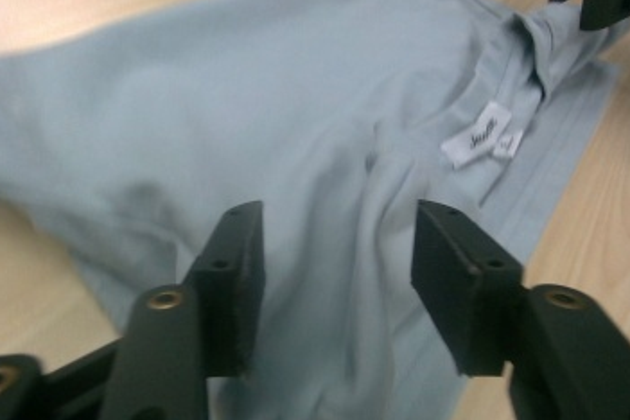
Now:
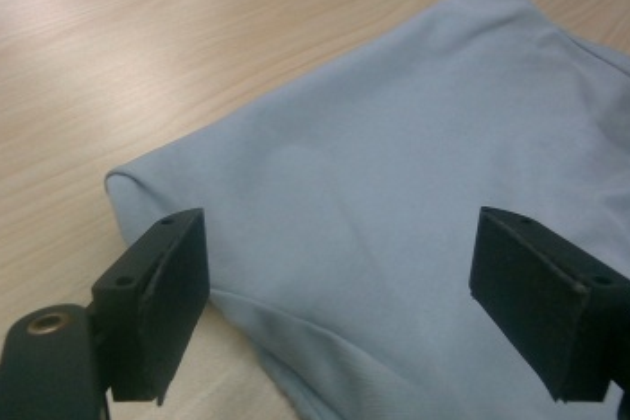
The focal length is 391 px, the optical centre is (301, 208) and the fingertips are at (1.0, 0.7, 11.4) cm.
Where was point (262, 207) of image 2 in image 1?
[108, 123]
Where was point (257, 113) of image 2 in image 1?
[119, 35]
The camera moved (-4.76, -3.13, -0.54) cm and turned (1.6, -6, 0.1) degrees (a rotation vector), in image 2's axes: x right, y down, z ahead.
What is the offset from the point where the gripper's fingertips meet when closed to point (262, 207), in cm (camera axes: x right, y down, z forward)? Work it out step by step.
Same point in image 1: (108, 123)
Lens distortion: small
With the camera's turn undone = (108, 123) rotated by (-1.6, 6, -0.1) degrees = (157, 138)
Disparity in x = 157 - 262 = -105 px
Pixels from centre = 157 - 301 = -144 px
Depth = (focal length × move right - pixels from centre × move ahead) / disparity = (391 × (-4.76) - (-144) × (-0.54)) / (-105) = (-1861.16 - 77.76) / (-105) = -1938.92 / (-105) = 18.5 cm
Right of the camera = (x - centre x) × depth / focal length = (262 - 301) × 18.5 / 391 = -1.8 cm
Down from the camera = (y - centre y) × depth / focal length = (207 - 208) × 18.5 / 391 = 0.0 cm
Offset = (right, down, depth) - fingertips = (-1.8, 0.0, 18.5) - (1.0, 0.7, 11.4) = (-2.8, -0.7, 7.1) cm
Is that point where the fingertips would close? no
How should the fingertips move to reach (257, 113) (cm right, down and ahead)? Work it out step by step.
Same point in image 1: (119, 35)
Lens distortion: small
With the camera's turn undone = (119, 35) rotated by (-1.6, 6, -0.1) degrees = (168, 55)
Disparity in x = 168 - 257 = -89 px
Pixels from centre = 168 - 301 = -133 px
Depth = (focal length × move right - pixels from centre × move ahead) / disparity = (391 × (-4.76) - (-133) × (-0.54)) / (-89) = (-1861.16 - 71.82) / (-89) = -1932.98 / (-89) = 21.7 cm
Right of the camera = (x - centre x) × depth / focal length = (257 - 301) × 21.7 / 391 = -2.4 cm
Down from the camera = (y - centre y) × depth / focal length = (113 - 208) × 21.7 / 391 = -5.3 cm
Offset = (right, down, depth) - fingertips = (-2.4, -5.3, 21.7) - (1.0, 0.7, 11.4) = (-3.4, -6.0, 10.3) cm
Is that point where the fingertips would close? no
